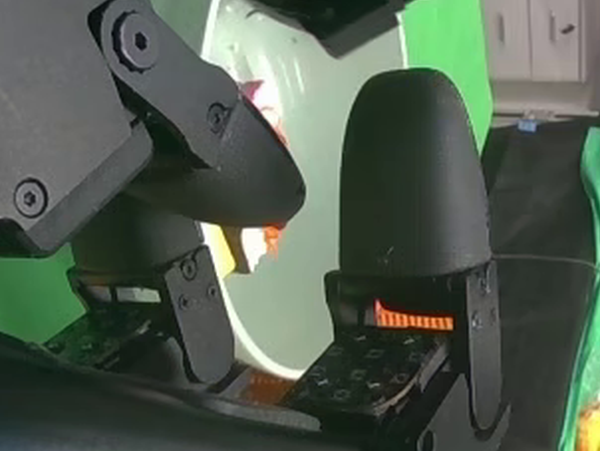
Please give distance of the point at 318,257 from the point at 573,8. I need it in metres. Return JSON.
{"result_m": 2.155}
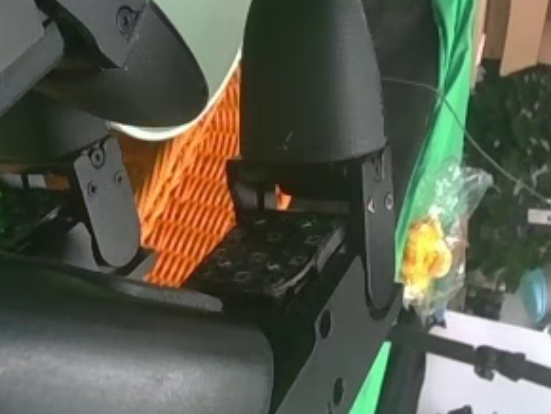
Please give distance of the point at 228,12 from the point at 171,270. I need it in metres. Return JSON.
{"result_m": 0.193}
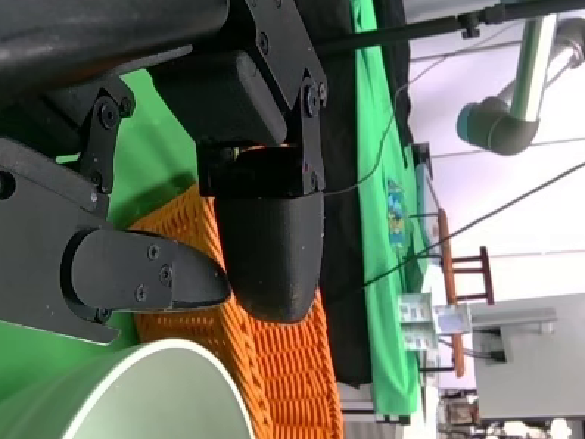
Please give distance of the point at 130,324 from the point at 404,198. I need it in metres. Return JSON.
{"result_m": 0.867}
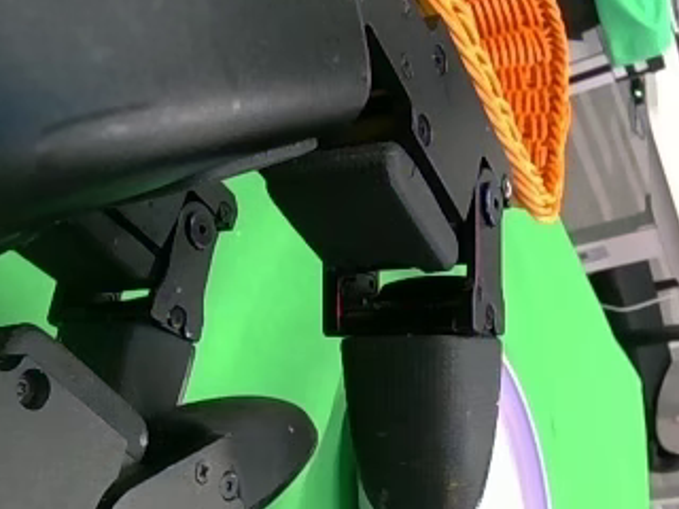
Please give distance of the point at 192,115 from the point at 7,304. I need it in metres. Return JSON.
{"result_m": 0.171}
